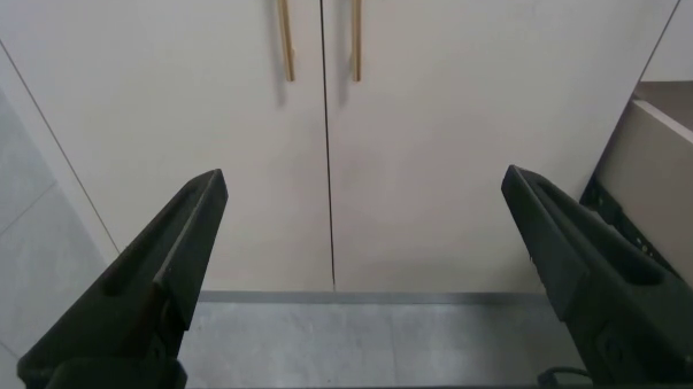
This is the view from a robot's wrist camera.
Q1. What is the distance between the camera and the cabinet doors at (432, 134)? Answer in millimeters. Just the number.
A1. 510

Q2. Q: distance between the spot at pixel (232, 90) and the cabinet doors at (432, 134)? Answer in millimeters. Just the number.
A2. 268

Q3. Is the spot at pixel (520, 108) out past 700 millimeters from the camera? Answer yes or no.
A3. No

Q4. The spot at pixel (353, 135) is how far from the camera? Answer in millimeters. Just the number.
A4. 511

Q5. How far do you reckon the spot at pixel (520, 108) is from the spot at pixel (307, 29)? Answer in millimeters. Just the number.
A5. 286

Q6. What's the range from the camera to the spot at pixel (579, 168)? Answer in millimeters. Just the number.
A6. 545

